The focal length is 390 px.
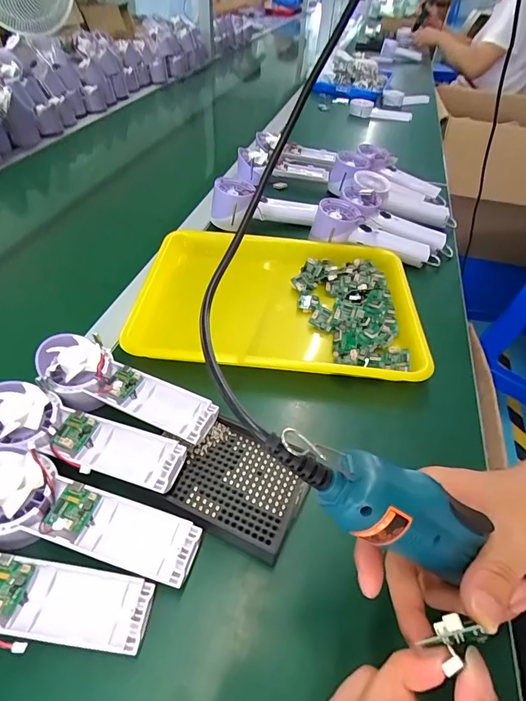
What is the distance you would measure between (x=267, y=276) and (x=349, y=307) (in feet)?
0.425

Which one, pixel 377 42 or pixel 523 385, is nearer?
pixel 523 385

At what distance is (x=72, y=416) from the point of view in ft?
1.101

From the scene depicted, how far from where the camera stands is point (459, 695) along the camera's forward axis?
16.4cm

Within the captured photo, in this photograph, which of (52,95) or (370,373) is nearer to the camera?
(370,373)

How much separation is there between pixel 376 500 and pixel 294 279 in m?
0.382

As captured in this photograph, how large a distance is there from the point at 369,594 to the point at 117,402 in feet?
0.811

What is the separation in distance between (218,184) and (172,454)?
432mm

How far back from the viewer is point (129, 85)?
101.4cm

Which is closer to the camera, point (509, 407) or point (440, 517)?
point (440, 517)

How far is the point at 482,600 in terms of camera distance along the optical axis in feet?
0.606

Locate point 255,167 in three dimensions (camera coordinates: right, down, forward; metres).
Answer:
(-0.014, -0.327, 0.704)

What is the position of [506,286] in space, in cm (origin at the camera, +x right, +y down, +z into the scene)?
(91.9, -24.1, 148.2)

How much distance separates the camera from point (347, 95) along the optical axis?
1093 mm

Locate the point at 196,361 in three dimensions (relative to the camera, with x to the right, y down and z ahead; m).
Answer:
(-0.070, 0.011, 0.410)

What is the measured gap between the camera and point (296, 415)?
0.392m

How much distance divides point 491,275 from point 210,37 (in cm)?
125.2

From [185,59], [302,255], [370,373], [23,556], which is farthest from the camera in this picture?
[185,59]

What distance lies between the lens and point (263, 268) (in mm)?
545

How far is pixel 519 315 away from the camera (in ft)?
3.634

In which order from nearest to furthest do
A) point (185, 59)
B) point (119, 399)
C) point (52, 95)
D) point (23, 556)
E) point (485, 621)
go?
point (485, 621)
point (23, 556)
point (119, 399)
point (52, 95)
point (185, 59)

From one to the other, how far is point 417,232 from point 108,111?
0.813 meters

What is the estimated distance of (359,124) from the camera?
1029mm
